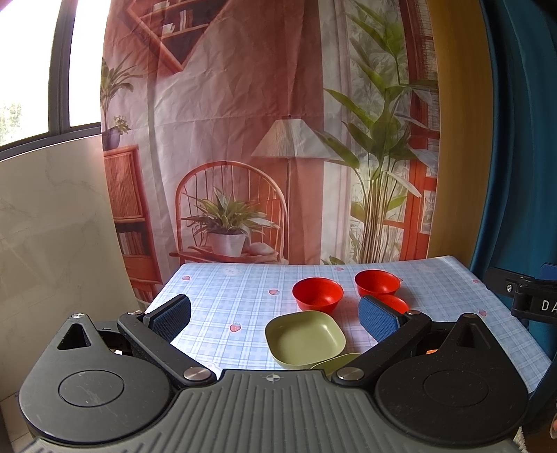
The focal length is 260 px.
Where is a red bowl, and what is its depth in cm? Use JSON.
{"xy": [316, 293], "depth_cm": 63.4}
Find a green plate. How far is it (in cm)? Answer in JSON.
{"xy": [302, 338], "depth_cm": 50.2}
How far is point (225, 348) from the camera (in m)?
0.488
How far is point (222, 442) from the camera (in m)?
0.037
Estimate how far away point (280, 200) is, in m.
0.845
